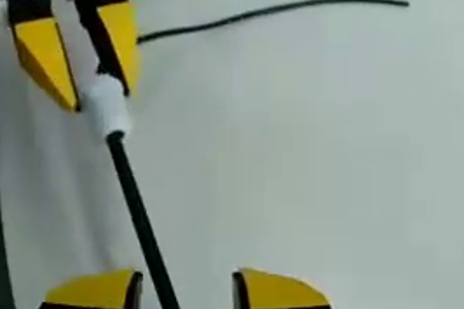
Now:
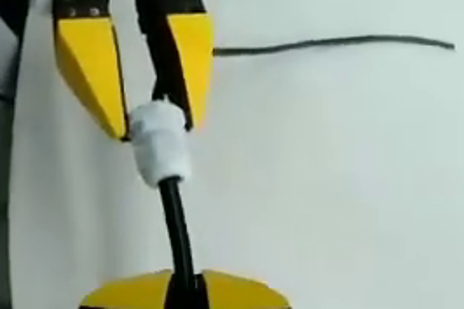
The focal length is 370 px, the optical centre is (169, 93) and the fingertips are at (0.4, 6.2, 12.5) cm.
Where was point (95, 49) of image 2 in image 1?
[44, 43]
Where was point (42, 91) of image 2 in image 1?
[20, 102]
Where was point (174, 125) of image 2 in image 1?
[114, 92]
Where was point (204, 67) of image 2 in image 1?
[132, 42]
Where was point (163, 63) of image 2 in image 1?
[100, 47]
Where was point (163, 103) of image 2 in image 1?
[103, 76]
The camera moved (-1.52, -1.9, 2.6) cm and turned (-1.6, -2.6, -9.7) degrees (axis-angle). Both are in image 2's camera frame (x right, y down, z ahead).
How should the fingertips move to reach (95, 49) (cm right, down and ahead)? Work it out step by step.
Same point in image 1: (44, 43)
Lens distortion: too large to triangulate
Depth by eye ≈ 13.7 cm
Right of the camera = (x - centre x) × depth / focal length = (95 - 169) × 13.7 / 370 = -2.7 cm
Down from the camera = (y - centre y) × depth / focal length = (49 - 93) × 13.7 / 370 = -1.6 cm
Offset = (right, down, depth) - fingertips = (-2.7, -1.6, 13.7) - (0.4, 6.2, 12.5) = (-3.1, -7.8, 1.2) cm
Is that point where the fingertips would close? no
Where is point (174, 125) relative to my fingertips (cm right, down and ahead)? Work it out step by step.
Same point in image 1: (114, 92)
Lens distortion: small
Without the rotation = (114, 92) rotated by (1.6, 2.6, 9.7) degrees = (133, 74)
Shift in y = 74 - 125 = -51 px
Pixels from centre = 74 - 93 = -19 px
Depth = (focal length × move down - pixels from centre × move ahead) / shift = (370 × (-1.9) - (-19) × 2.6) / (-51) = (-703 - (-49.4)) / (-51) = -653.6 / (-51) = 12.8 cm
Right of the camera = (x - centre x) × depth / focal length = (174 - 169) × 12.8 / 370 = 0.2 cm
Down from the camera = (y - centre y) × depth / focal length = (125 - 93) × 12.8 / 370 = 1.1 cm
Offset = (right, down, depth) - fingertips = (0.2, 1.1, 12.8) - (0.4, 6.2, 12.5) = (-0.2, -5.1, 0.3) cm
Is that point where the fingertips would close? no
